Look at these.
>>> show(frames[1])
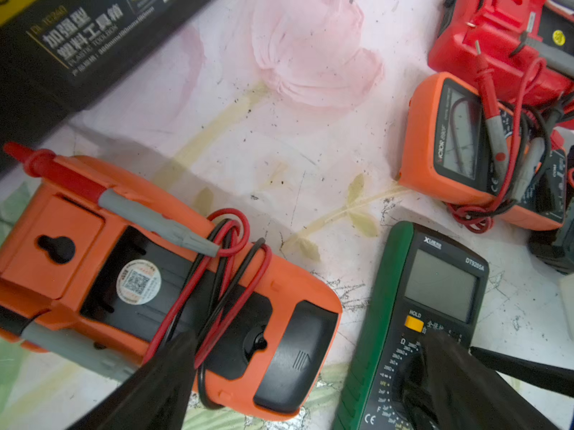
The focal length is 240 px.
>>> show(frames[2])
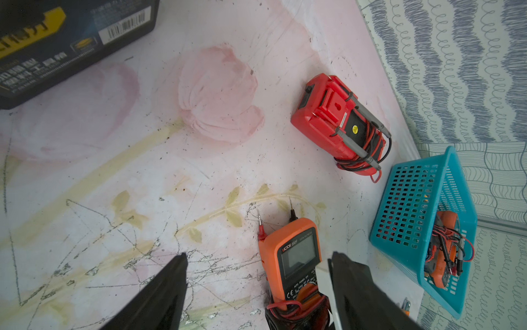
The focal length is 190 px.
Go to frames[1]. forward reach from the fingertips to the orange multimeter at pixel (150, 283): 2.8 cm
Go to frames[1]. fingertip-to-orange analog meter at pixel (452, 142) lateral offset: right: 10.0 cm
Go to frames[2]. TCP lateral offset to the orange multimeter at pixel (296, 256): right: 4.6 cm
